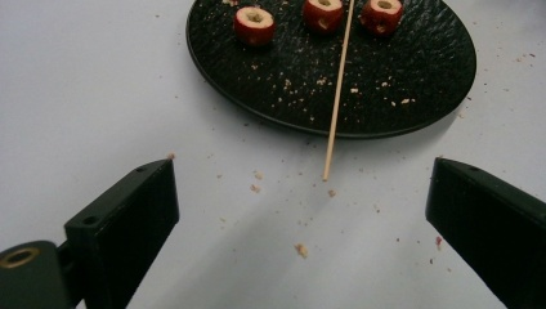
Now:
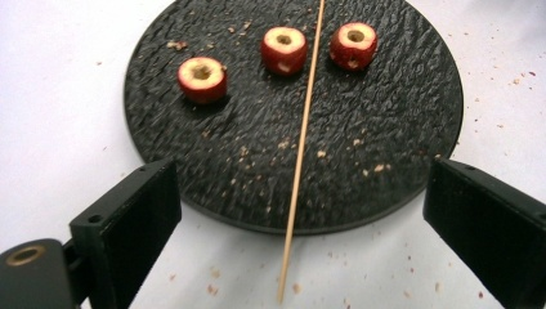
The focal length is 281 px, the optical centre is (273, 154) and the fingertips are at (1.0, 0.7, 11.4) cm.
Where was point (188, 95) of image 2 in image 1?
[240, 38]
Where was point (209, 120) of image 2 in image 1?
[257, 58]
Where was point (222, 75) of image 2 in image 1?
[272, 21]
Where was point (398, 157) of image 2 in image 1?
[421, 95]
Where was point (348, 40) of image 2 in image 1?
[378, 7]
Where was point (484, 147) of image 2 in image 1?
[493, 103]
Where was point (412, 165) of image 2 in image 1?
[434, 100]
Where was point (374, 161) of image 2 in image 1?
[400, 97]
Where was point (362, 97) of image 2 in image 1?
[388, 55]
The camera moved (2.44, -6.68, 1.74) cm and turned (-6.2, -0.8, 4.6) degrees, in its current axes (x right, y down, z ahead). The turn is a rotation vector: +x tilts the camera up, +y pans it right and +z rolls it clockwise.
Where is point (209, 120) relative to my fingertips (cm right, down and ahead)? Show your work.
Match in image 1: (257, 58)
Lens distortion: small
Without the rotation = (257, 58) rotated by (6.2, 0.8, -4.6) degrees = (251, 24)
Parallax in y = 24 − 120 = -96 px
Pixels from centre = 24 − 154 = -130 px
Depth = (focal length × move down − pixels from centre × move ahead) / parallax = (281 × (-6.68) − (-130) × 1.74) / (-96) = (-1877.08 − (-226.2)) / (-96) = -1650.88 / (-96) = 17.2 cm
Right of the camera = (x − centre x) × depth / focal length = (209 − 273) × 17.2 / 281 = -3.9 cm
Down from the camera = (y − centre y) × depth / focal length = (120 − 154) × 17.2 / 281 = -2.1 cm
From the fingertips = (right, down, depth) − fingertips = (-3.9, -2.1, 17.2) − (1.0, 0.7, 11.4) = (-4.9, -2.8, 5.8) cm
Between the fingers? no
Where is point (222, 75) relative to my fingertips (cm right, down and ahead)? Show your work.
Match in image 1: (272, 21)
Lens distortion: small
Without the rotation = (272, 21) rotated by (6.2, 0.8, -4.6) degrees = (263, -18)
Parallax in y = -18 − 75 = -93 px
Pixels from centre = -18 − 154 = -172 px
Depth = (focal length × move down − pixels from centre × move ahead) / parallax = (281 × (-6.68) − (-172) × 1.74) / (-93) = (-1877.08 − (-299.28)) / (-93) = -1577.8 / (-93) = 17.0 cm
Right of the camera = (x − centre x) × depth / focal length = (222 − 273) × 17.0 / 281 = -3.1 cm
Down from the camera = (y − centre y) × depth / focal length = (75 − 154) × 17.0 / 281 = -4.8 cm
From the fingertips = (right, down, depth) − fingertips = (-3.1, -4.8, 17.0) − (1.0, 0.7, 11.4) = (-4.1, -5.5, 5.6) cm
Between the fingers? no
